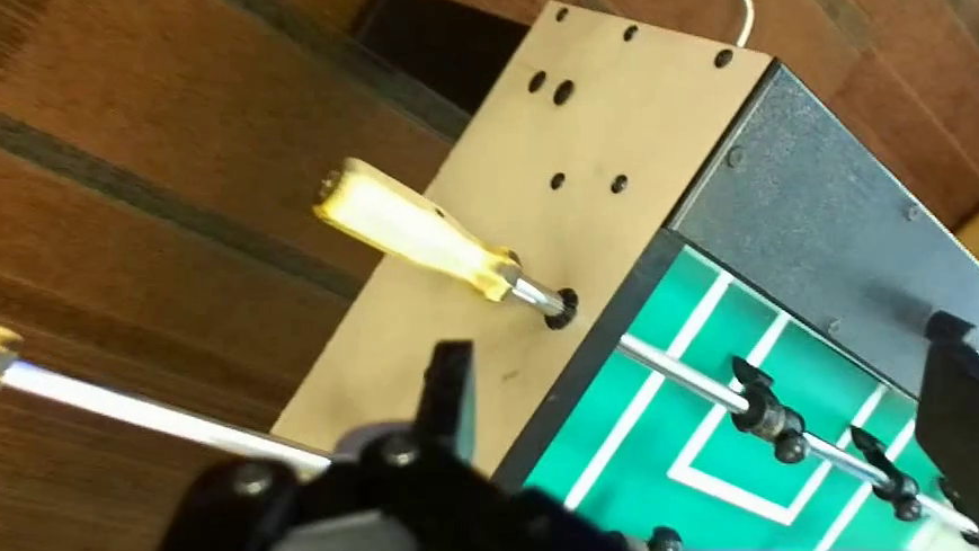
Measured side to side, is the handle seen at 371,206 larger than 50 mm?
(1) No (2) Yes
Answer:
1
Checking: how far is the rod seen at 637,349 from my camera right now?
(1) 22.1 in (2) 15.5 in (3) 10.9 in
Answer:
1
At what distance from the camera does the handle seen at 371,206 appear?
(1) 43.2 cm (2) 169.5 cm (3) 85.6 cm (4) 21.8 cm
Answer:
1
